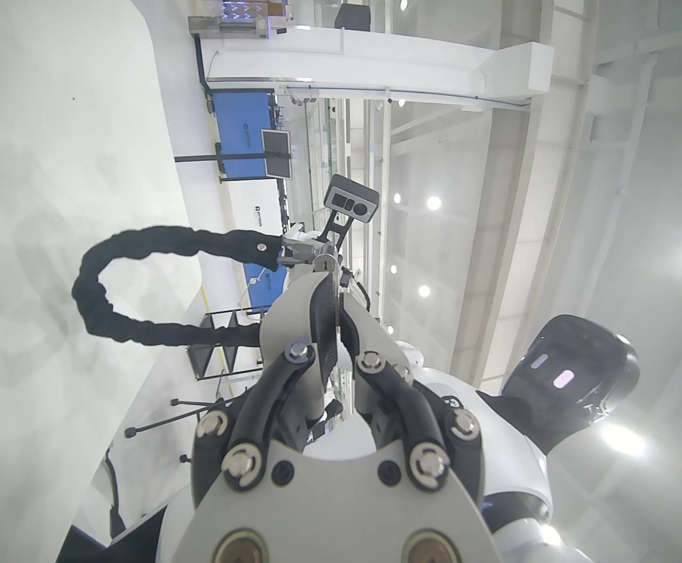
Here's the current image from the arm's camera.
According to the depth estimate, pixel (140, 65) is 44.9 centimetres from the camera.
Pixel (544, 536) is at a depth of 29.2 centimetres.
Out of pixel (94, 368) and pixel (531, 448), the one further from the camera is pixel (531, 448).
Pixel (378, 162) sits 506.1 centimetres from the camera.
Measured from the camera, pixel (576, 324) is 44.8 centimetres away.
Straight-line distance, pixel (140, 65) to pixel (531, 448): 98.2 centimetres.
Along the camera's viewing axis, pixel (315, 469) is 6.0 centimetres out.
